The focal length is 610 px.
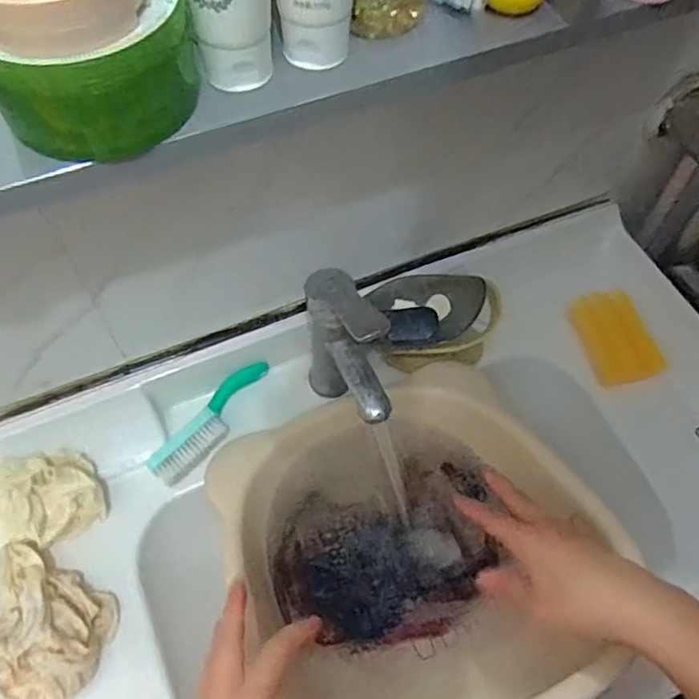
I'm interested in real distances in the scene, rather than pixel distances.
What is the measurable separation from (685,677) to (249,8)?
43.8 centimetres

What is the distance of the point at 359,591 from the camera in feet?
1.896

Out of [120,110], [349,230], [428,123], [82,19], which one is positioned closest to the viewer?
[82,19]

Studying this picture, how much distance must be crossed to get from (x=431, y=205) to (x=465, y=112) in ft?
0.345

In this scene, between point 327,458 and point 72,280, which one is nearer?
point 72,280

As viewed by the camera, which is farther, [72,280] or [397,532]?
[397,532]

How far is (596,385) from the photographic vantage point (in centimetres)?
67.3

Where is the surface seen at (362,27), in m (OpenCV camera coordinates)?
(0.008, -0.185, 0.353)

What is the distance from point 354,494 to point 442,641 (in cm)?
15.6

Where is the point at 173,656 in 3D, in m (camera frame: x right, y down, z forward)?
(-0.156, 0.272, 0.546)

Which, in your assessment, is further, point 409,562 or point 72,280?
point 409,562

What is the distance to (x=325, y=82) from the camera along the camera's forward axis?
0.349m

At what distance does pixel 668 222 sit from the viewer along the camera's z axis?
2.547ft

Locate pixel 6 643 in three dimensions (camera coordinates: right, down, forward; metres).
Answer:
(-0.271, 0.232, 0.484)

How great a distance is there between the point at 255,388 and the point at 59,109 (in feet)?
1.338

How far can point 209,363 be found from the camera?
649mm

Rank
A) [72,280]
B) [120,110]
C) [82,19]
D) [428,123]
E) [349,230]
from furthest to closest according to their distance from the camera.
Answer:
[349,230]
[428,123]
[72,280]
[120,110]
[82,19]

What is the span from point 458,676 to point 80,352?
1.491 feet

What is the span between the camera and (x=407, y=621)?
569 mm

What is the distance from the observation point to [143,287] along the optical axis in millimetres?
550

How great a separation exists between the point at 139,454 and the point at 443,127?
1.447ft

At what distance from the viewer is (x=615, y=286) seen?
715 millimetres

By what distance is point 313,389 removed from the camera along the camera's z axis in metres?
0.672
